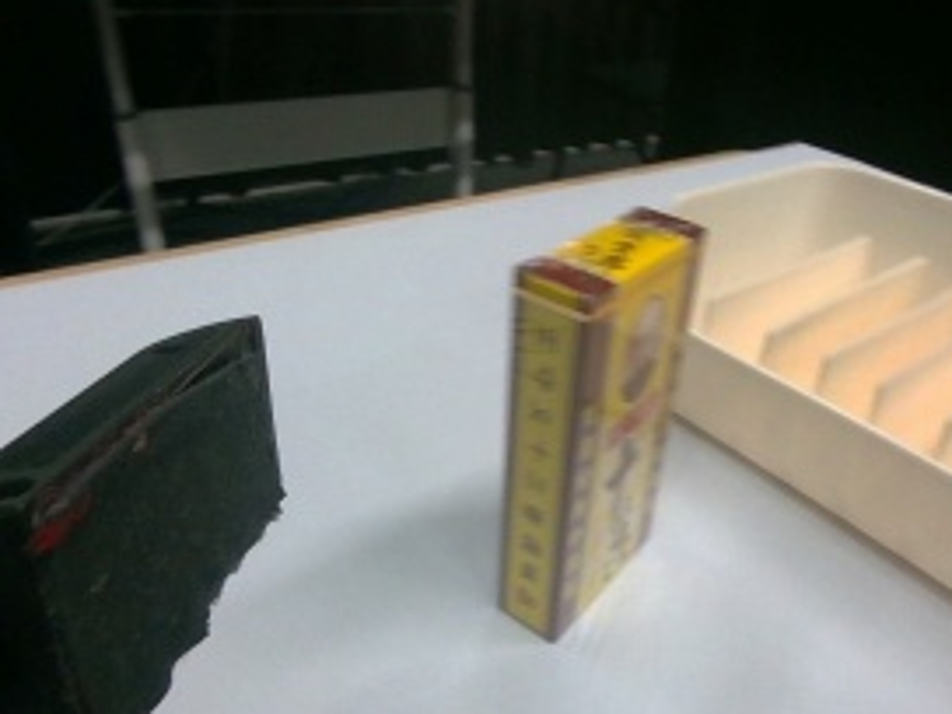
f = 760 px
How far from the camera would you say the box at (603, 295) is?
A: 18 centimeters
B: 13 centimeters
A
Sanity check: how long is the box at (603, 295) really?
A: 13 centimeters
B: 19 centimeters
A
